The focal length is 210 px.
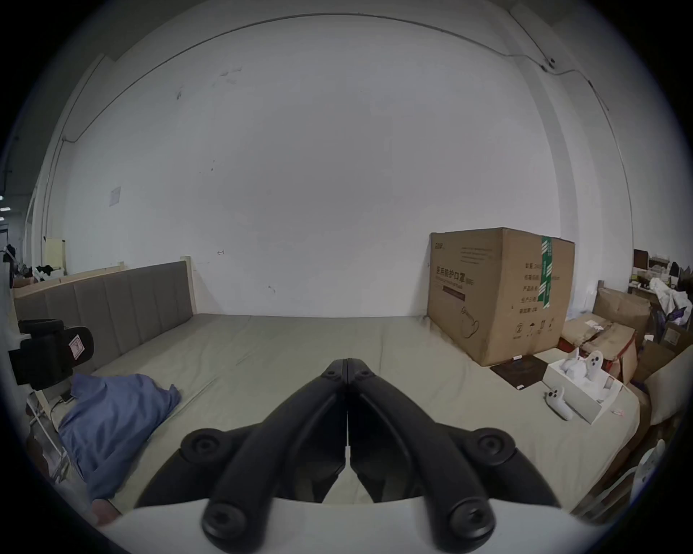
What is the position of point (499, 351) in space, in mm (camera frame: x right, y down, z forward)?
(557, 268, 581)

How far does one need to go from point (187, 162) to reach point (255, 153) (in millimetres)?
545

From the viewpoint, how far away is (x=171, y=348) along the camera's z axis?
2.092 ft

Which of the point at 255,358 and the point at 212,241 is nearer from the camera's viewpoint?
the point at 255,358

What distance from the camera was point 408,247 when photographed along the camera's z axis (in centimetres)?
111.4

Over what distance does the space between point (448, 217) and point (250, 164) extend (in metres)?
1.210

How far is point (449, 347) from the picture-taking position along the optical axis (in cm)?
75.1

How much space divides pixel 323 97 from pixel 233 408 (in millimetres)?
1557

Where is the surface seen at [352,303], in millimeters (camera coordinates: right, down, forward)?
(36, 148, 1158)

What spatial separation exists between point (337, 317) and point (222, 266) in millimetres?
767

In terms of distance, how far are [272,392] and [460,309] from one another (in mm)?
782

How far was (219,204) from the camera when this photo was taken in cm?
104.0

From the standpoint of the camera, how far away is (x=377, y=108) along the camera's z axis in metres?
0.963

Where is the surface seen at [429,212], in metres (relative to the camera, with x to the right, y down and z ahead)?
(0.476, -0.373, 1.080)

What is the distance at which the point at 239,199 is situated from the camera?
3.420 feet

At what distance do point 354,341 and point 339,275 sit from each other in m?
0.405

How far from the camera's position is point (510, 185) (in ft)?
3.426

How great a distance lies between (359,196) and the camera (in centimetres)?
106.1

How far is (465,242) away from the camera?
759 millimetres

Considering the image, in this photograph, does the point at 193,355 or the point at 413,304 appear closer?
the point at 193,355
